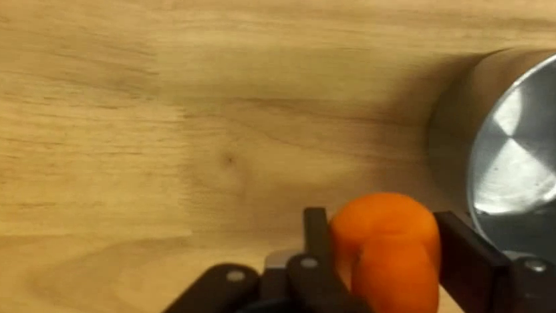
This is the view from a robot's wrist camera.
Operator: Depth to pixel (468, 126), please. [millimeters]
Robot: approximately 201 mm
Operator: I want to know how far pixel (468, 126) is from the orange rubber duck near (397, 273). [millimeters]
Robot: approximately 93 mm
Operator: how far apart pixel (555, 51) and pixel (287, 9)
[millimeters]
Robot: approximately 119 mm
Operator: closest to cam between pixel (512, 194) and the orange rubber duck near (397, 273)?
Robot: the orange rubber duck near (397, 273)
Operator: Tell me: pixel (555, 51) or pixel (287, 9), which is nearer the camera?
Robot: pixel (555, 51)
